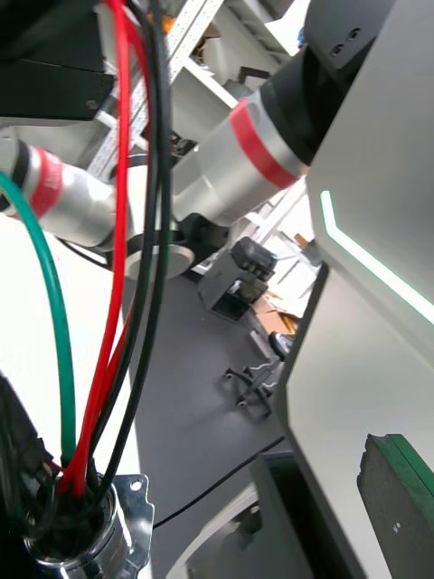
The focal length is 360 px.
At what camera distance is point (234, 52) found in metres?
2.428

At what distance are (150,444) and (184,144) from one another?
2.070 metres

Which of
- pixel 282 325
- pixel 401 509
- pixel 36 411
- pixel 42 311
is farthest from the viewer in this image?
pixel 282 325

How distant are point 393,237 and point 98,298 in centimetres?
77.7

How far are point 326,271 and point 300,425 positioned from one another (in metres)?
0.083

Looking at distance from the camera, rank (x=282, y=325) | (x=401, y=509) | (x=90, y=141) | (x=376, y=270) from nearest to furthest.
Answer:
1. (x=401, y=509)
2. (x=376, y=270)
3. (x=90, y=141)
4. (x=282, y=325)

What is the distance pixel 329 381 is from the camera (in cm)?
17.0

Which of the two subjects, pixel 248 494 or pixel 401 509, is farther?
pixel 248 494

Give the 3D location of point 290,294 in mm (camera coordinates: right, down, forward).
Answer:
(793, 66, 3679)

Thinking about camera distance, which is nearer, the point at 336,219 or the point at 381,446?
the point at 381,446

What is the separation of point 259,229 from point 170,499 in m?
2.176

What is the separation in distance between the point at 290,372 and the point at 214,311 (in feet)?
8.969

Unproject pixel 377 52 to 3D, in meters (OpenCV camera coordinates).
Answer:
(0.069, -0.100, 0.148)

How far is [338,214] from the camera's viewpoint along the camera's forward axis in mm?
160

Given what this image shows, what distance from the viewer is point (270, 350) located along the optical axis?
10.415ft

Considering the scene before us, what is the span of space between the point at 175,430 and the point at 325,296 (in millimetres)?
1851

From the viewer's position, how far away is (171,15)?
2041 millimetres

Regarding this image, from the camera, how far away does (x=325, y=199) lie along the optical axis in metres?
0.168

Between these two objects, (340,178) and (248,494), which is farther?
(248,494)

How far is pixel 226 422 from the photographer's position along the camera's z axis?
2.185 meters

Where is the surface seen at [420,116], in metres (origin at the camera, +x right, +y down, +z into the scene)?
(0.074, -0.062, 0.126)

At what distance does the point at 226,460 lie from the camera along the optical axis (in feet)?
6.332

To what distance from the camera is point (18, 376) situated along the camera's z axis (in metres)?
0.531
